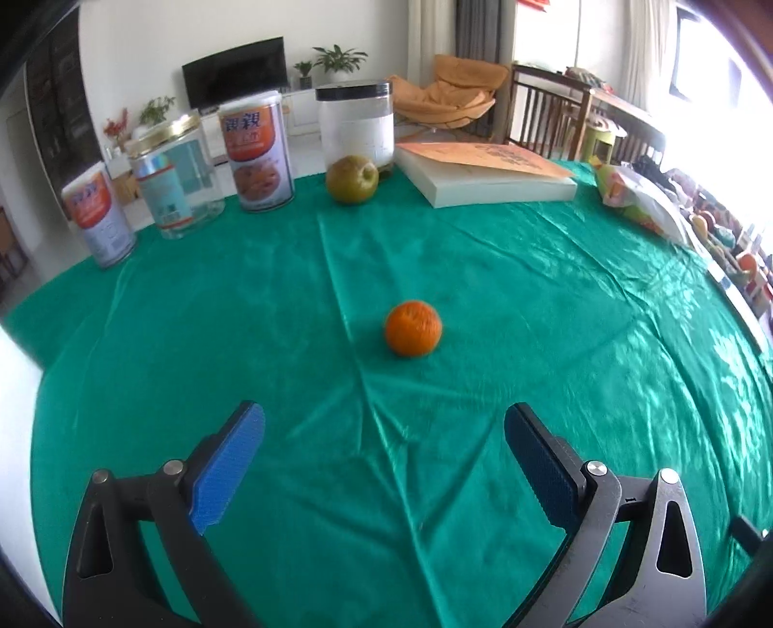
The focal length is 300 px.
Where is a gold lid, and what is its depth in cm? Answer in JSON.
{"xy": [164, 135], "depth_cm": 19.1}
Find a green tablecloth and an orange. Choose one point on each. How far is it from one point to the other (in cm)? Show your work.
Green tablecloth: at (482, 300), depth ≈ 19.7 cm
Orange: at (413, 328), depth ≈ 15.8 cm
Gap across the image ≈ 5.6 cm
Depth gap = 19.7 − 15.8 = 3.9 cm
Straight-line distance = √(gap across the image² + depth gap²) = √(5.6² + 3.9²) = 6.8 cm
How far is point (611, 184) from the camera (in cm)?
28.1
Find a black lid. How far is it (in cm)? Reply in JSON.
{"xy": [354, 92], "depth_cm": 23.6}
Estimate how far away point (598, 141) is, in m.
1.200
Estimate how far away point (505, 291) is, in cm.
20.3
